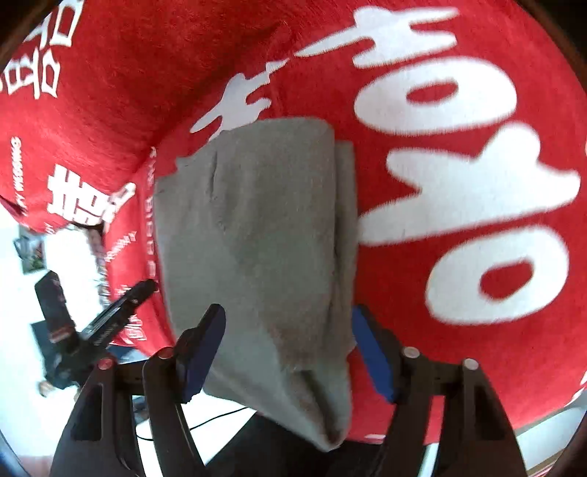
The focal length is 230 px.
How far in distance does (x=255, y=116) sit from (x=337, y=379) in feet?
0.86

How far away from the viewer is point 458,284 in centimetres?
12.0

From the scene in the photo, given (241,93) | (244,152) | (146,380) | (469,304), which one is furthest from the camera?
(241,93)

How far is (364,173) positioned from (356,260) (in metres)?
0.07

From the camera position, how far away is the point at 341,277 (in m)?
0.15

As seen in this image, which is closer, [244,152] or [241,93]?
[244,152]

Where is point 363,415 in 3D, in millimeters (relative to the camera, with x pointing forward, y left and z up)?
(173, -75, -167)

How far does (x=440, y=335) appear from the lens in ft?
0.42

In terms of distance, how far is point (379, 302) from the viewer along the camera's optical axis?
0.15m

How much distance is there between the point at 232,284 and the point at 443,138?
195 millimetres

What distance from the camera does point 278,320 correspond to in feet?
0.50

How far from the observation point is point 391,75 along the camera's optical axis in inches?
5.20

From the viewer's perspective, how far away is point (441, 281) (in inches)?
5.03

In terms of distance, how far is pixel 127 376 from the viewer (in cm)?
6.1

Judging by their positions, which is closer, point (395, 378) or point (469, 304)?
point (395, 378)

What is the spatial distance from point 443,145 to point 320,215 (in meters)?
0.10

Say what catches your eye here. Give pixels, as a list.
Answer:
- pale floor (221, 422)

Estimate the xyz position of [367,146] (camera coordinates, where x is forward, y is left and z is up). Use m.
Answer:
(0.152, -0.059, 0.078)
